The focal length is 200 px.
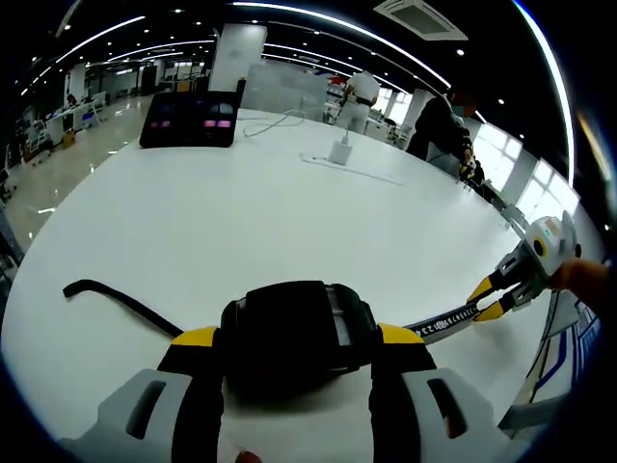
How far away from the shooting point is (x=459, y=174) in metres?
1.168

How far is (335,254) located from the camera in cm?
23.7

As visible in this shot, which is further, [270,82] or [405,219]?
[270,82]

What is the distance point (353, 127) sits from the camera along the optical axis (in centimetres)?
227.6

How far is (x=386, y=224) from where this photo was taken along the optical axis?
32.3 centimetres

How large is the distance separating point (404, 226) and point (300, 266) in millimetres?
232

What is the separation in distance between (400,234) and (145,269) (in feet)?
1.160

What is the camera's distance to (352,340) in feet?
0.237

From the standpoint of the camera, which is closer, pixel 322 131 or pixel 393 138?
pixel 322 131

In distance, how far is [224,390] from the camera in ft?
0.336

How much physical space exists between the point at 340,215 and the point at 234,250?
0.169 metres

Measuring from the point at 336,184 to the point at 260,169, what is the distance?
0.486 feet

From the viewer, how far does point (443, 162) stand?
115.0 centimetres

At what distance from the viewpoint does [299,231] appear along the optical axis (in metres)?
0.251

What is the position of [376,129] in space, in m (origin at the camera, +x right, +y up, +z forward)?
(1.160, 1.659, 2.767)

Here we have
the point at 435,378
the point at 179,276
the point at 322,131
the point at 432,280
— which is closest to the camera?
the point at 435,378

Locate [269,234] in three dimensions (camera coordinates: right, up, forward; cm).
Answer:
(-3.8, 0.0, 23.2)

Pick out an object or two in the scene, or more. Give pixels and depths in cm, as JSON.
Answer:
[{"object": "case", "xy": [290, 323], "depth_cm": 7.3}]
